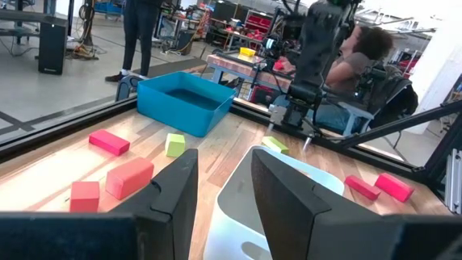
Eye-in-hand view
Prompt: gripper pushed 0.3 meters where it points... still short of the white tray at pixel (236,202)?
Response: Nope

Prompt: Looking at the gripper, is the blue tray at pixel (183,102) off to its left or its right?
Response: Left

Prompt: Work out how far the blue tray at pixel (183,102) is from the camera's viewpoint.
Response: 0.546 meters

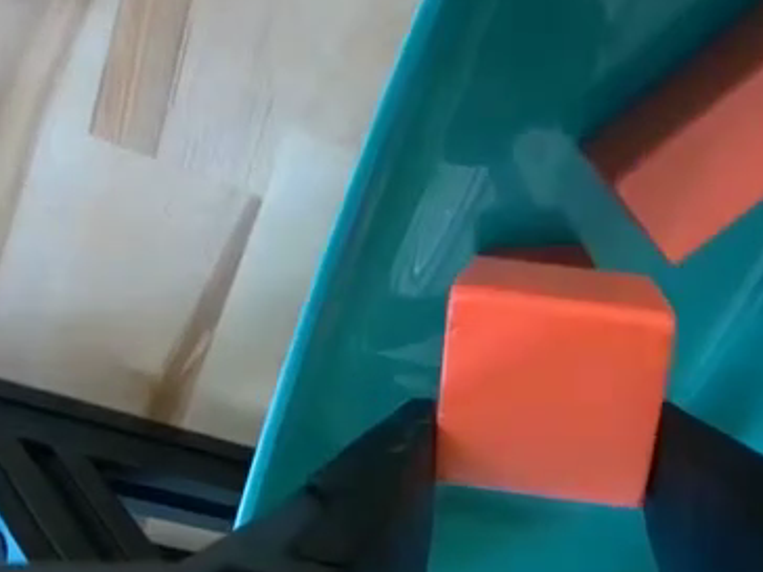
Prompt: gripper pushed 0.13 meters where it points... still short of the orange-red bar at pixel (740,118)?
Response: Nope

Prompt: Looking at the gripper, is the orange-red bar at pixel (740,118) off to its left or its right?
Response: Right

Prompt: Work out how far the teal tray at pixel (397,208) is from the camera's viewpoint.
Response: 0.181 meters

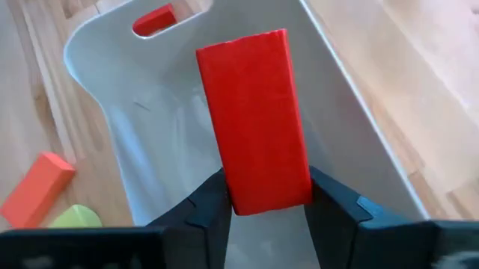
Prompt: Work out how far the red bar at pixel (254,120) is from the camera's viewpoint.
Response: 0.079 meters

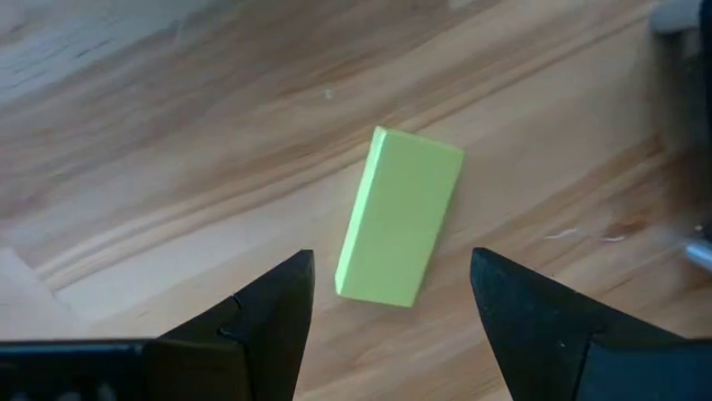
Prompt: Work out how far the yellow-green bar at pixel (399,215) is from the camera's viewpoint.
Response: 0.135 meters

